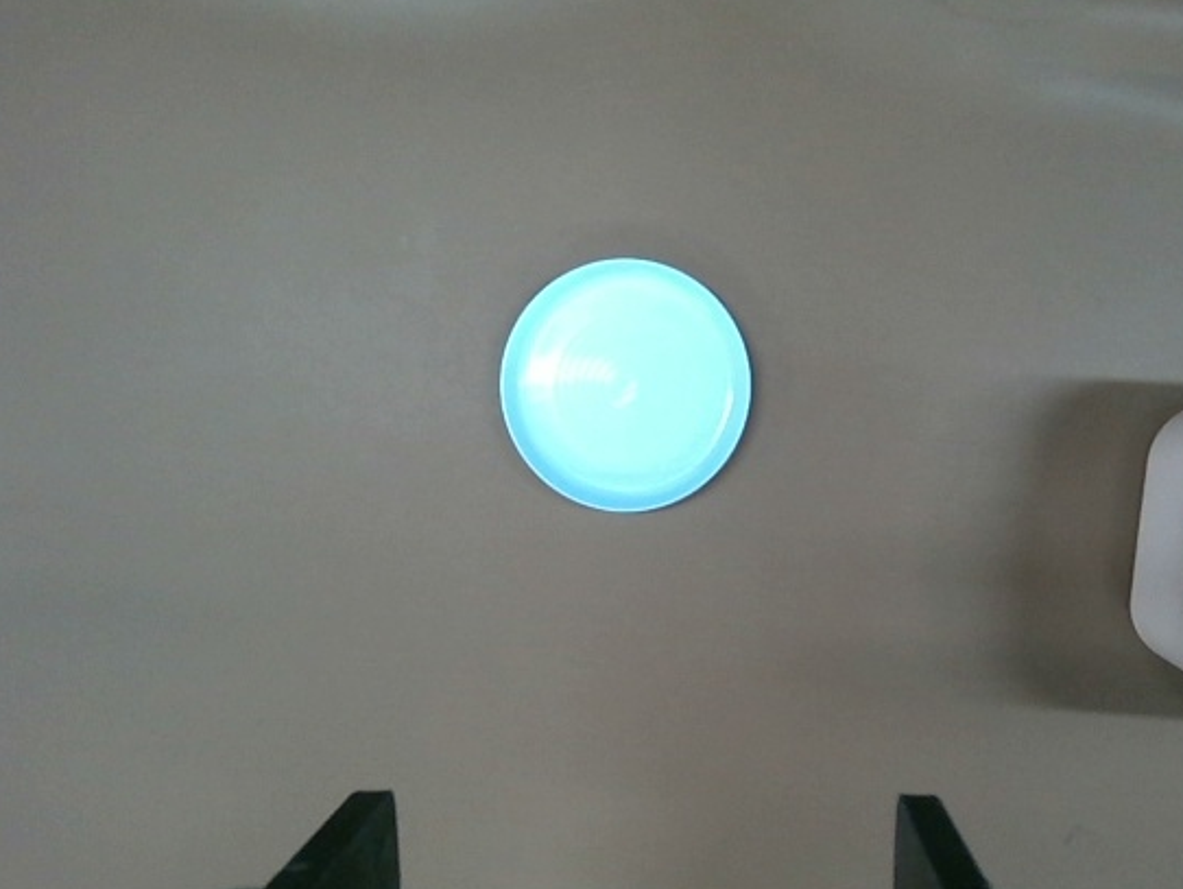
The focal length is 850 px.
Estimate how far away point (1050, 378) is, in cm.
63.8
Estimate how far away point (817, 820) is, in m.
0.676
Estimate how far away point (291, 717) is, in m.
0.673
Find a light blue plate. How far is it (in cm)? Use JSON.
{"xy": [627, 365], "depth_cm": 63.3}
